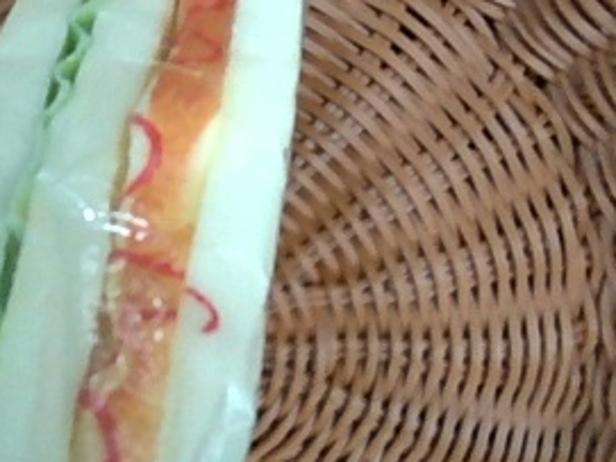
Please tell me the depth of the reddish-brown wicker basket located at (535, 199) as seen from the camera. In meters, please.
Around 0.222 m.

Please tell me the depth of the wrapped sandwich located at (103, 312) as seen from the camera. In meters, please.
Around 0.112 m.

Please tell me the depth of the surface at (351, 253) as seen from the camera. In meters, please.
Around 0.222 m.

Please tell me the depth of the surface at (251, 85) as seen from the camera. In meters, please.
Around 0.132 m.

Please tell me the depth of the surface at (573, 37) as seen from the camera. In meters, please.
Around 0.201 m.

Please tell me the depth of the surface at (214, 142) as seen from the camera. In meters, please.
Around 0.126 m.

